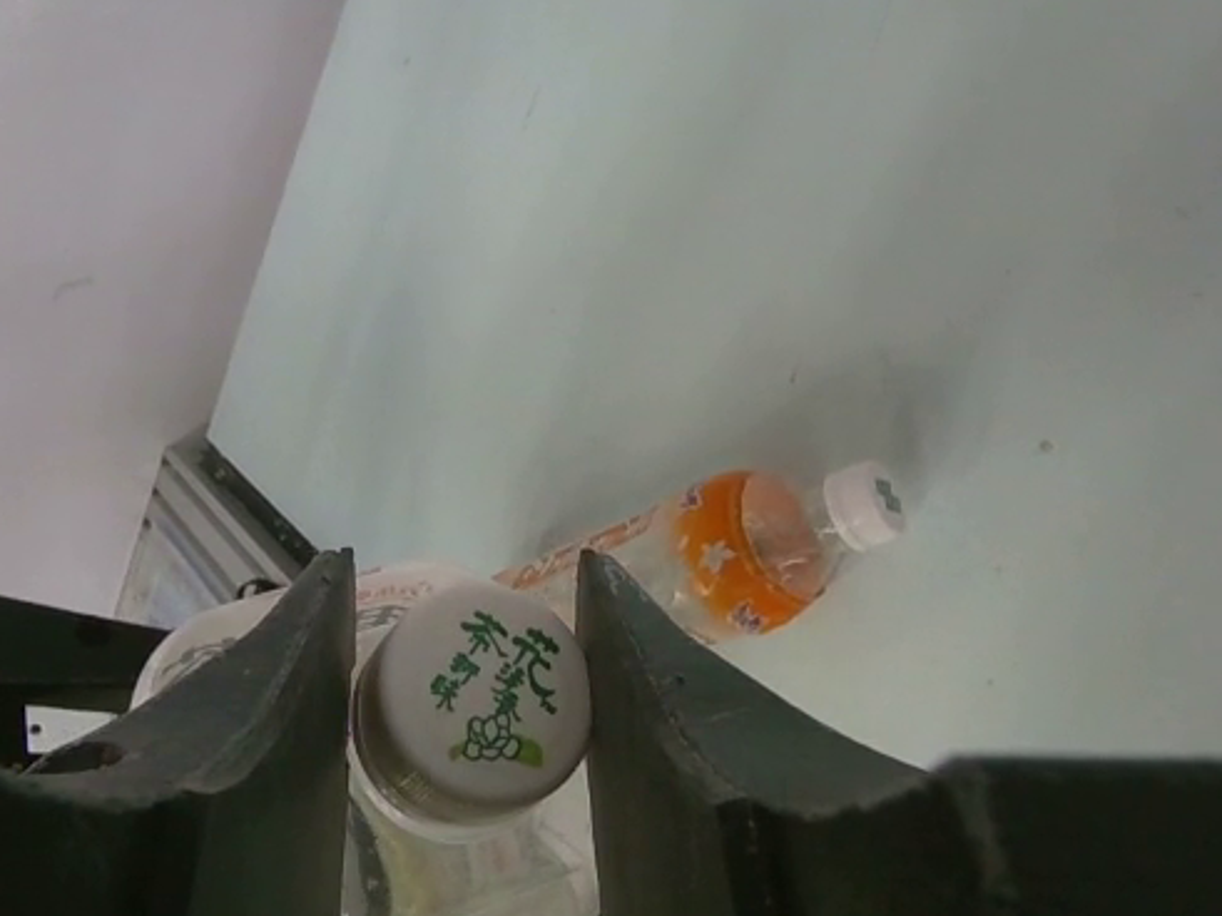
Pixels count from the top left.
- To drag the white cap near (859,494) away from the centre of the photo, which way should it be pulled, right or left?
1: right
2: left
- 1
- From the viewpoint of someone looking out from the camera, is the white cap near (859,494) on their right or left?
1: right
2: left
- 1
